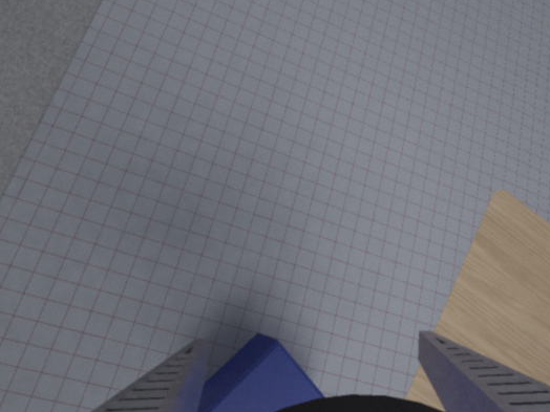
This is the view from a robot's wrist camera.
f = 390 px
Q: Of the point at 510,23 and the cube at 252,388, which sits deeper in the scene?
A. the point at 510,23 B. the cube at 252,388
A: A. the point at 510,23
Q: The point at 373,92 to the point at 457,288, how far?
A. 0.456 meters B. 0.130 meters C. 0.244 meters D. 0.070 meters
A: B. 0.130 meters
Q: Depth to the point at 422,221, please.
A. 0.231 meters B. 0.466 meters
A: A. 0.231 meters
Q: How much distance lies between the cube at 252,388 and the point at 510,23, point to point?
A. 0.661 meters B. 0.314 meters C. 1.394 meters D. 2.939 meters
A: B. 0.314 meters
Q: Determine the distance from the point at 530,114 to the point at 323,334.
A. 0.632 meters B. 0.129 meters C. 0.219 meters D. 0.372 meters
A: C. 0.219 meters
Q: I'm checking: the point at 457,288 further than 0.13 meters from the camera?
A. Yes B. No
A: A. Yes
